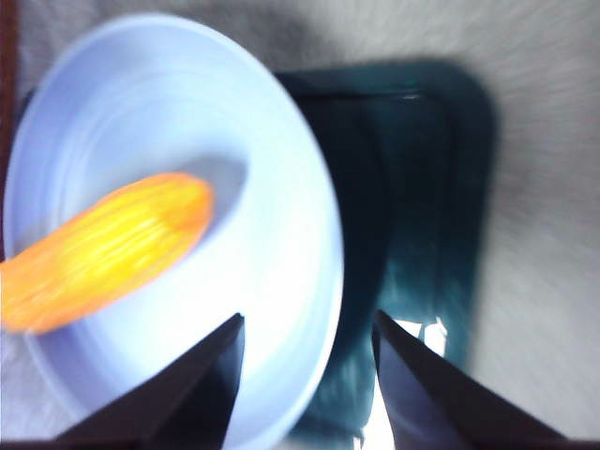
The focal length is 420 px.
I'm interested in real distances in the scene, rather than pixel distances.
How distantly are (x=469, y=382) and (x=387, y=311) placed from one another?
90mm

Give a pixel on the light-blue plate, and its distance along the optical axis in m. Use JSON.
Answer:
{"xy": [273, 187], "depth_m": 0.184}

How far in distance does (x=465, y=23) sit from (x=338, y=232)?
0.09 m

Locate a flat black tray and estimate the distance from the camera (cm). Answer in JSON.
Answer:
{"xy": [412, 187], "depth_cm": 16.3}

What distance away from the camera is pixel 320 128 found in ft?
0.59

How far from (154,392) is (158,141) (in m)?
0.16

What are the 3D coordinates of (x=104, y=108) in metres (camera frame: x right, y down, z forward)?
(-0.105, -0.060, 0.219)

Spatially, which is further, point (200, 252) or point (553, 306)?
point (200, 252)

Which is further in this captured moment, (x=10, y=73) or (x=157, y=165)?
(x=10, y=73)

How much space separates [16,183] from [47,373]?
0.343ft

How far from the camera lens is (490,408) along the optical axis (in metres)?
0.07

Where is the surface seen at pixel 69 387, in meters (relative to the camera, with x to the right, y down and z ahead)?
(-0.125, 0.086, 0.224)

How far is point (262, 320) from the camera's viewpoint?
19.4 cm

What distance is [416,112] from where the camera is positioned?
161 millimetres

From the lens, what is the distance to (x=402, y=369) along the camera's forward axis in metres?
0.09

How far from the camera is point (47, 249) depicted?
19.1cm

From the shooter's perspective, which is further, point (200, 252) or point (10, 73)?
point (10, 73)

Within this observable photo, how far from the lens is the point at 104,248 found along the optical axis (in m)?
0.18

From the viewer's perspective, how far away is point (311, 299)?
172 mm

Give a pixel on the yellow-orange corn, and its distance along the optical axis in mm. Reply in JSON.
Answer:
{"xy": [104, 247], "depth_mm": 178}
